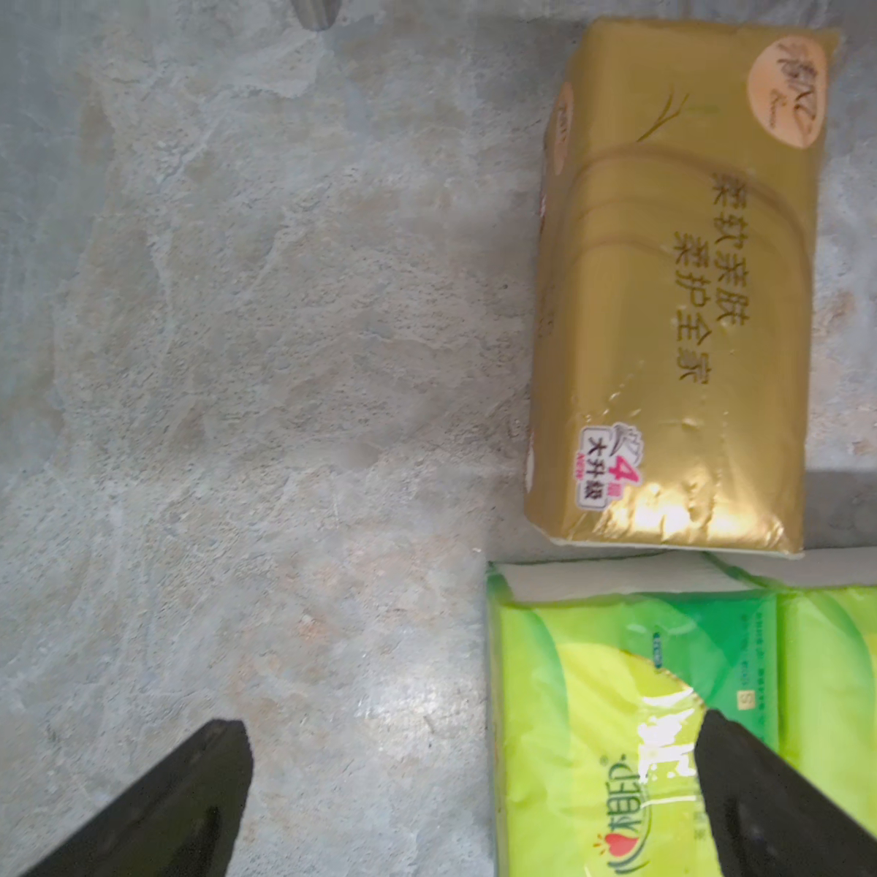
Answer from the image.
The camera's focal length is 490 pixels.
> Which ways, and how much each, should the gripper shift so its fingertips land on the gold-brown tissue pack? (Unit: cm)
right: 6.4, up: 10.5, forward: 11.5
